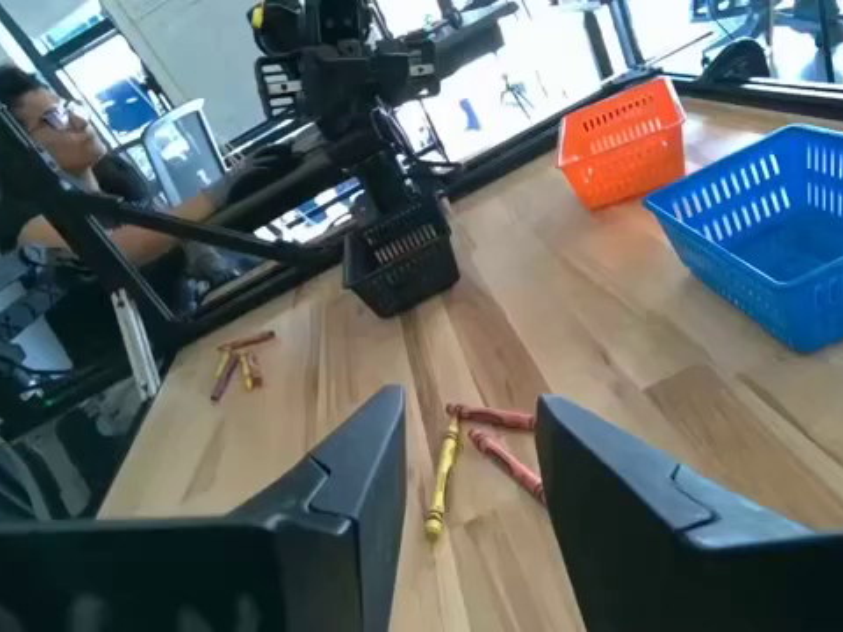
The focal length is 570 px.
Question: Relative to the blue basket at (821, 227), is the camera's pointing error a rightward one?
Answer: No.

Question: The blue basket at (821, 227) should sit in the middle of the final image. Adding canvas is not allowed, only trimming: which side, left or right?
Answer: Left.

